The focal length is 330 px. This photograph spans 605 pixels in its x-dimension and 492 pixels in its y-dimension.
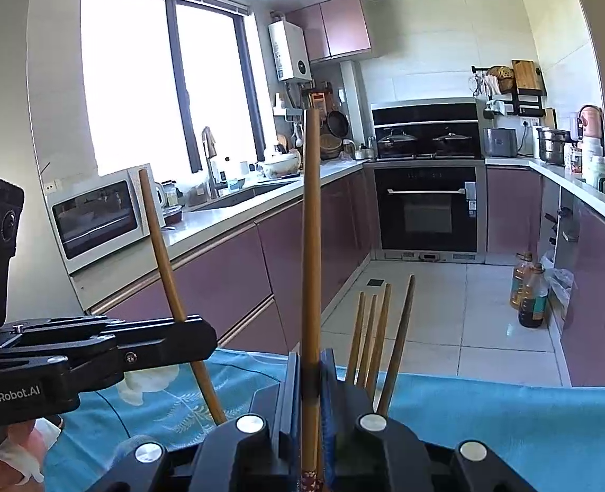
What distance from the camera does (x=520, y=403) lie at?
0.255 m

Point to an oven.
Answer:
(429,212)

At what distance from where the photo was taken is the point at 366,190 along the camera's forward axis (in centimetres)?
240.3

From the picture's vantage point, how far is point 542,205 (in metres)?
1.578

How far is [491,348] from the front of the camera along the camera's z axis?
134.1 centimetres

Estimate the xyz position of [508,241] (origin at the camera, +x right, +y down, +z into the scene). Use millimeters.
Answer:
(1485, -68, 2019)

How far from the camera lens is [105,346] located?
0.102m

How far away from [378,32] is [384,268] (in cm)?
207.8

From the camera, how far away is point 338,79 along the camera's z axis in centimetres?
266.7

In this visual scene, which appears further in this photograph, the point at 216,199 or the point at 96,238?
the point at 216,199

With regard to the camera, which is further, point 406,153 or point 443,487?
point 406,153

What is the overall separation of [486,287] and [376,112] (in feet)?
5.505

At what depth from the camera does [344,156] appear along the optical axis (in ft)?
8.809

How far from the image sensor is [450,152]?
7.048 feet

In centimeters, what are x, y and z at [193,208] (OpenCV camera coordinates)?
(-52.4, -19.0, 151.4)

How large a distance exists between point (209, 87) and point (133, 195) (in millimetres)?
1359

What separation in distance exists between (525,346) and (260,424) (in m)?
1.696

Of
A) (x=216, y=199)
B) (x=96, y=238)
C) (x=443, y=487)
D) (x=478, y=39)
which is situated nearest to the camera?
(x=443, y=487)

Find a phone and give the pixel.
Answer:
[53, 424]
